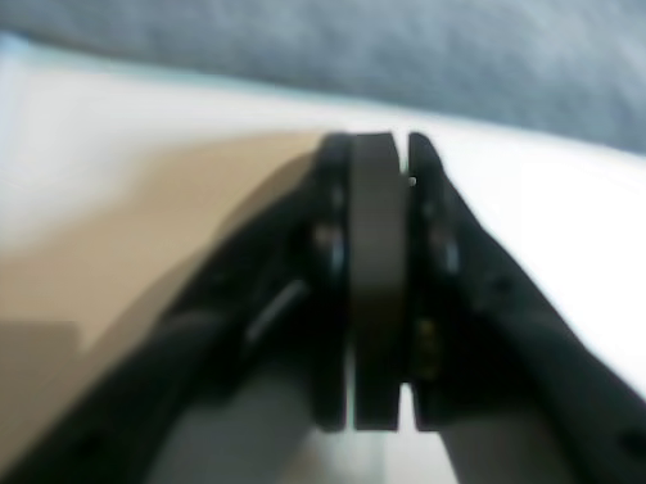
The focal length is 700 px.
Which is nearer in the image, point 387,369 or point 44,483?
point 44,483

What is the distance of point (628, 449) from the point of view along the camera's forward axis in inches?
2.37

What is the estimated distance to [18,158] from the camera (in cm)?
12.2

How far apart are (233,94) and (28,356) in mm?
57

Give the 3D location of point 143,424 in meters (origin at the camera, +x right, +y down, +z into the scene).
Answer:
(-0.016, 0.017, 0.066)

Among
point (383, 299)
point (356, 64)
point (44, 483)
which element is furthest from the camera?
point (356, 64)

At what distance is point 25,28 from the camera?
0.12 metres

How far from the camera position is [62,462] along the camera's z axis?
0.06 metres

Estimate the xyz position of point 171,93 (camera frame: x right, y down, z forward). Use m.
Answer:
(-0.027, -0.027, 0.125)

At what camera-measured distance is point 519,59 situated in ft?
0.42

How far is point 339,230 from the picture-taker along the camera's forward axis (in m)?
0.09

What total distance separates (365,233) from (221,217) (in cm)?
3.8

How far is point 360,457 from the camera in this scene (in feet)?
0.40

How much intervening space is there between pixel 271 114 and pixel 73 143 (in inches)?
1.35

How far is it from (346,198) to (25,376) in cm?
6.5

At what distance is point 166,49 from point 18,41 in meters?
0.03

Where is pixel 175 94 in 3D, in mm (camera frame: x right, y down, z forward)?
(-26, -26, 125)

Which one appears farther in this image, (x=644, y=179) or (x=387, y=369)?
(x=644, y=179)

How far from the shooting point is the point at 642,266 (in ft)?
0.43

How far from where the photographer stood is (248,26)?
0.412ft

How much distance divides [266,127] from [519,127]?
0.159ft

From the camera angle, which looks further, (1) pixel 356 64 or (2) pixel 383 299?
(1) pixel 356 64

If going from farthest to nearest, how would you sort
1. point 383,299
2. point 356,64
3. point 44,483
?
1. point 356,64
2. point 383,299
3. point 44,483
